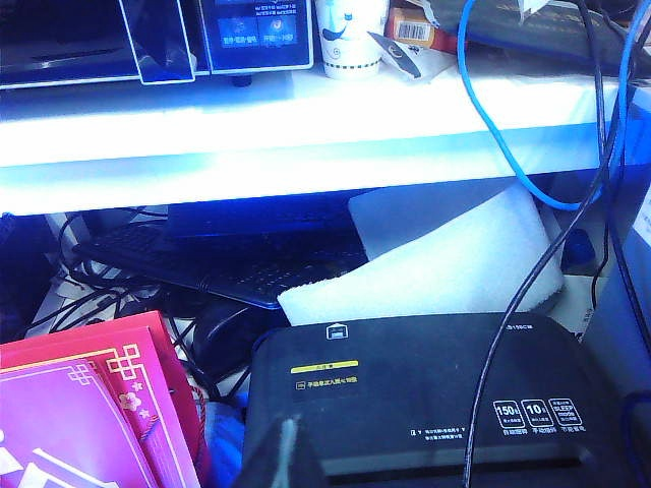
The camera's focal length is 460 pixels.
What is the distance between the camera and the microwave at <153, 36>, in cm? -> 30.6 centimetres
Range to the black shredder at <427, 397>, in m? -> 0.415 metres
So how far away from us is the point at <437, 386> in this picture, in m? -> 0.422 metres
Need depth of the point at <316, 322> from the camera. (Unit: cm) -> 52.0 centimetres
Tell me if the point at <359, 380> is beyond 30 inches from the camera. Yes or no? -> no
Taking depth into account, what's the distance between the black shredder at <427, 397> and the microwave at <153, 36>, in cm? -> 35.9 centimetres
